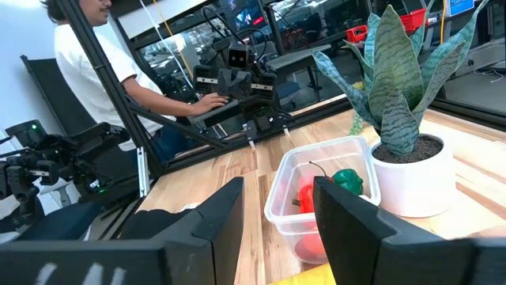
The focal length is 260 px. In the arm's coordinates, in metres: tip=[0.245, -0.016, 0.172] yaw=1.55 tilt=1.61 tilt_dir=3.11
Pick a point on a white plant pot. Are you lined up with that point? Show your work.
White plant pot: at (417, 183)
Spot straight below the gripper: below the image
Offset right in the image ≈ 0.135 m
Offset up in the image ≈ 0.166 m
Image right, in the arm's axes = (cos(yaw), sin(yaw)) = (cos(1.55), sin(1.55)) = (0.021, 1.000)
Image up, in the arm's axes = (-sin(yaw), cos(yaw)) = (-1.000, 0.021)
Move = offset right × image right + offset up × image up = 0.135 × (0.021, 1.000) + 0.166 × (-1.000, 0.021) = (-0.163, 0.138) m
Target = tip + move = (0.245, -0.016) + (-0.163, 0.138) = (0.082, 0.122) m
Distance to move = √((-0.163)² + 0.138²) = 0.214 m
Lined up (within 0.02 m)? 0.214 ≥ 0.02, so no
